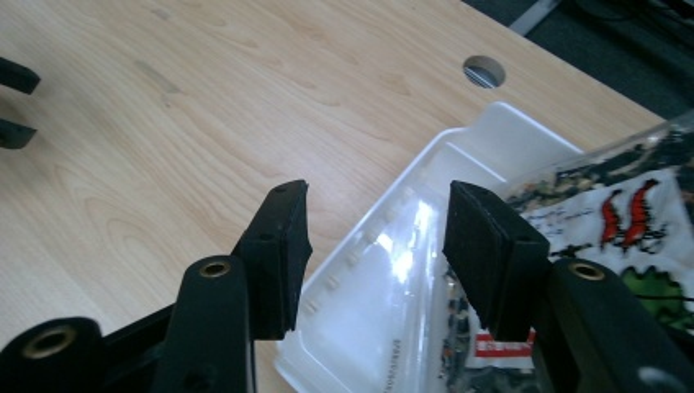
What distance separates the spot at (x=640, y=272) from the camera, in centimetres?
16.2 cm
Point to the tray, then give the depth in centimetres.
(x=385, y=311), 27.8 cm
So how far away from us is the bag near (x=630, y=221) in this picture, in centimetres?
17.7 cm
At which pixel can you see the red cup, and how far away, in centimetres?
red cup not visible
